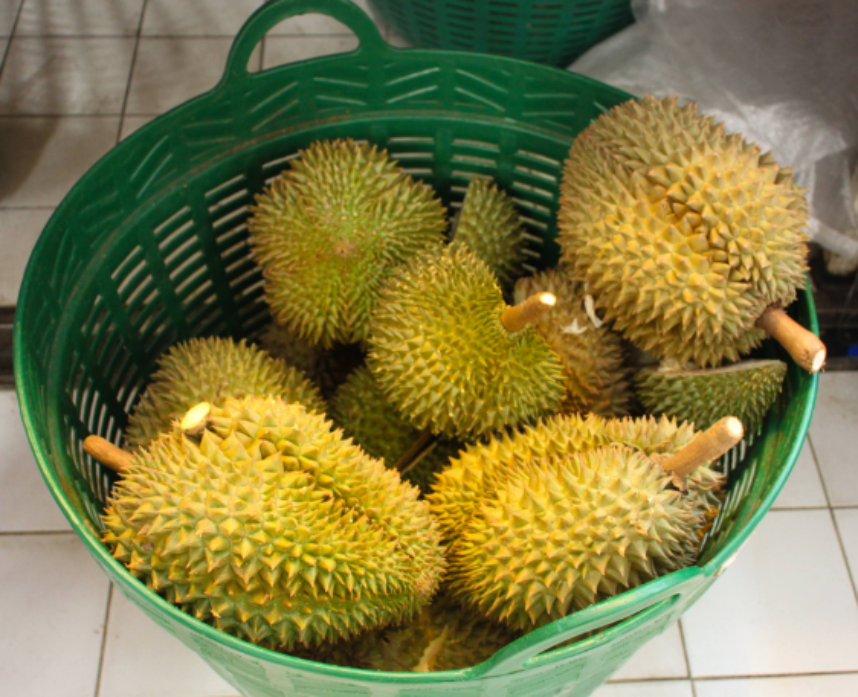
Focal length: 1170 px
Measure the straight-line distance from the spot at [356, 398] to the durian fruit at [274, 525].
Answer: Straight line: 12.1 inches.
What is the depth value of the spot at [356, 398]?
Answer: Close to 43.5 inches.
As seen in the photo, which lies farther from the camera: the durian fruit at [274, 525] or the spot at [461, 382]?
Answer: I'd go with the spot at [461, 382].
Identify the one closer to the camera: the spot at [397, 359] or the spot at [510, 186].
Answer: The spot at [397, 359] sits closer.
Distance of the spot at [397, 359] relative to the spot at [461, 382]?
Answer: About 2.3 inches, straight-line.
